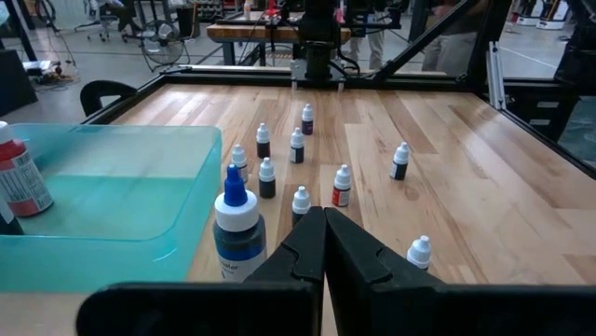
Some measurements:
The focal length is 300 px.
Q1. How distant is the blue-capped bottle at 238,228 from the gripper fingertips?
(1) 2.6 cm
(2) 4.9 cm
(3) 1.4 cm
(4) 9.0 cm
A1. 4

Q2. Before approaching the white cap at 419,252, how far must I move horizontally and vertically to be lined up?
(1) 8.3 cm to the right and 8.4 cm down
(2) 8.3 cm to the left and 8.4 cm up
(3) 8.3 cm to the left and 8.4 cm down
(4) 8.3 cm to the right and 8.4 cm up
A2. 1

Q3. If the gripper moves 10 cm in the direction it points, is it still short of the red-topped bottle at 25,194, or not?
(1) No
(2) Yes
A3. 2

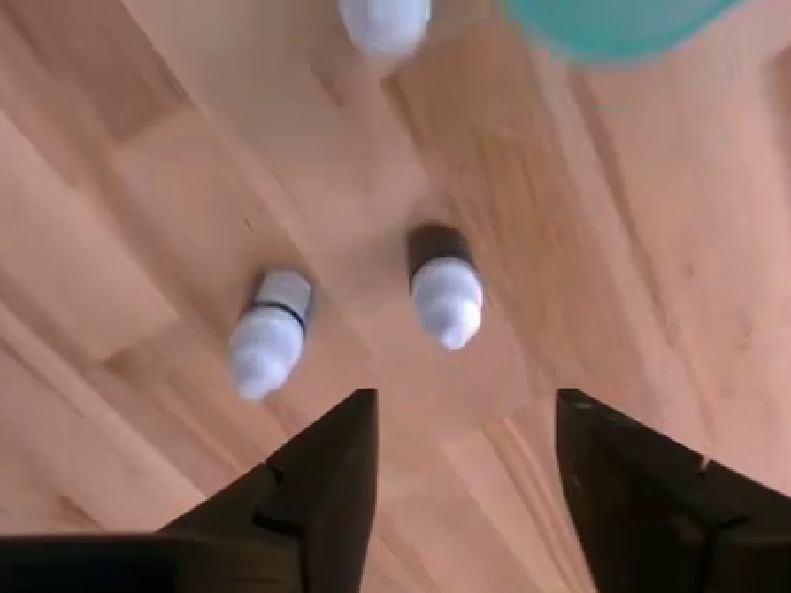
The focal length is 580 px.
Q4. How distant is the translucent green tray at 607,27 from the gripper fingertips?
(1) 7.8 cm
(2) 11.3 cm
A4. 1

